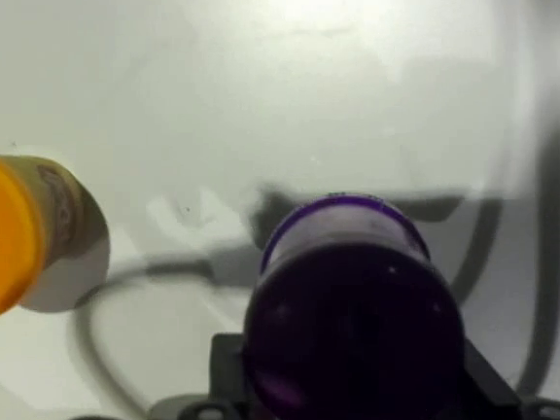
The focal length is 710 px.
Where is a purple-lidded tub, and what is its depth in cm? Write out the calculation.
Location: (352, 329)
Edge pixels: (245, 320), (461, 320)
Span in pixels = 461 - 245 = 216 px
Actual span ~ 4.3 cm
Depth = focal length * actual span / span in pixels = 710 * 4.3 / 216 = 14.1 cm
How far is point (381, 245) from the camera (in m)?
0.14
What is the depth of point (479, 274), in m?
0.23
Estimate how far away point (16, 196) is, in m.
0.20
